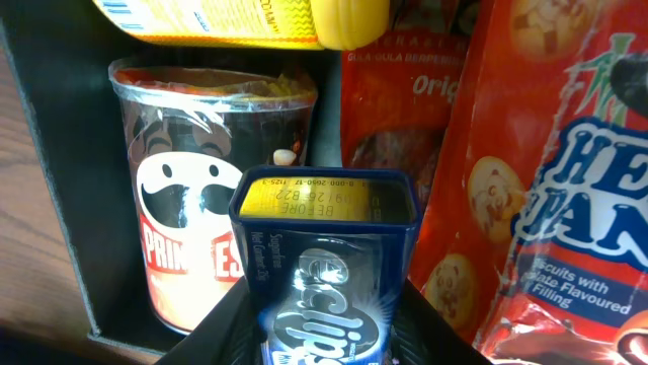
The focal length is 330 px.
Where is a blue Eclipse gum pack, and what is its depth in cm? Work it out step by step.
Position in the image: (326, 274)
Edges: (244, 265), (406, 265)
Size in pixels = 406 − 244 = 162 px
Actual size ≈ 3.4 cm
Depth = focal length × actual size ÷ size in pixels = 330 × 3.4 ÷ 162 = 6.9 cm
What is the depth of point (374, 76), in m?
0.120
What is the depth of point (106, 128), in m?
0.117
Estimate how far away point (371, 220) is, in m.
0.064
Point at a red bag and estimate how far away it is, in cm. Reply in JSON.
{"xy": [552, 233], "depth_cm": 7.1}
